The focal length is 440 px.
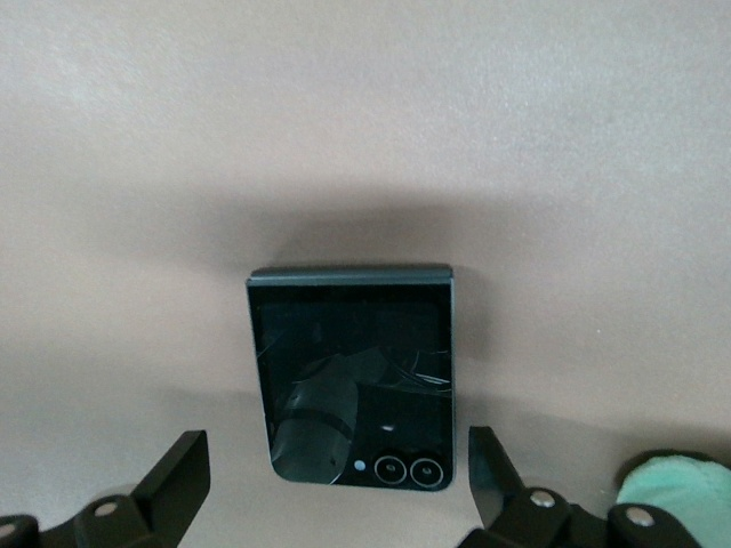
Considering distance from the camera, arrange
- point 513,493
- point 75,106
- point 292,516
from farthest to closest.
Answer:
1. point 292,516
2. point 75,106
3. point 513,493

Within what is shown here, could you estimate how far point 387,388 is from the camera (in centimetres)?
15.4

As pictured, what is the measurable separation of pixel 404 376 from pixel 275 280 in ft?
0.181

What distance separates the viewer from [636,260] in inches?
5.50

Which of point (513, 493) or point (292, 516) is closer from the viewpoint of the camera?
point (513, 493)

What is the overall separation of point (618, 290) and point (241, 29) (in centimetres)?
15.1

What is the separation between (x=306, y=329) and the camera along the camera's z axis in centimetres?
15.4

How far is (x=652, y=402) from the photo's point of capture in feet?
0.485

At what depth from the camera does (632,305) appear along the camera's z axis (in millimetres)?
143

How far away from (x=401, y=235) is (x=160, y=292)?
98 millimetres

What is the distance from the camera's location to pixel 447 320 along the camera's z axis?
5.67 inches

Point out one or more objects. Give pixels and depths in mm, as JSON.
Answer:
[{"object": "small black glossy near-square phone", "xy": [352, 383], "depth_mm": 156}]

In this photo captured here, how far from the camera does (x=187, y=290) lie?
6.74 inches

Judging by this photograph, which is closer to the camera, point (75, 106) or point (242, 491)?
point (75, 106)

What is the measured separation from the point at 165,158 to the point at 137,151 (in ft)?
0.037

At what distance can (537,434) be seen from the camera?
15.8 cm

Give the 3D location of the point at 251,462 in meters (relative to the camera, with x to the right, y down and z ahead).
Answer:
(-0.048, 0.078, 0.182)

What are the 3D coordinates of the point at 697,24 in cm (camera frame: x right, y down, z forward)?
(9.2, -7.1, 12.3)
